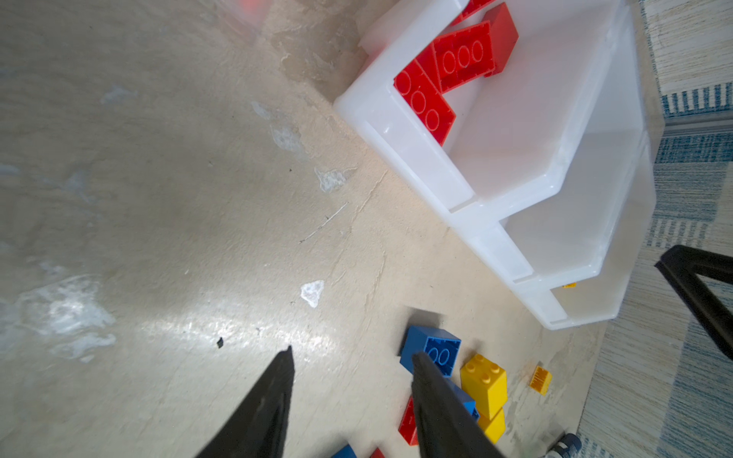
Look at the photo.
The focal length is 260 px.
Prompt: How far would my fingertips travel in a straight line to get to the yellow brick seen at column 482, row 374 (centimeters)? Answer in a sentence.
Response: Measured from the fingertips, the yellow brick seen at column 482, row 374 is 23.3 cm away.

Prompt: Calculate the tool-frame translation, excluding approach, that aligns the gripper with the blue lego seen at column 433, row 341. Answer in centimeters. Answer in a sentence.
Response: The alignment correction needed for the blue lego seen at column 433, row 341 in the gripper frame is 7.1 cm right and 9.3 cm down.

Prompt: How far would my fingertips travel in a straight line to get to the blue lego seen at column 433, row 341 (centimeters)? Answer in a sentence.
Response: Measured from the fingertips, the blue lego seen at column 433, row 341 is 14.6 cm away.

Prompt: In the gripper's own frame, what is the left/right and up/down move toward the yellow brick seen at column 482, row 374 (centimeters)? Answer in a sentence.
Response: To center the yellow brick seen at column 482, row 374 on the tool axis, the gripper moves 13.5 cm right and 15.9 cm down.

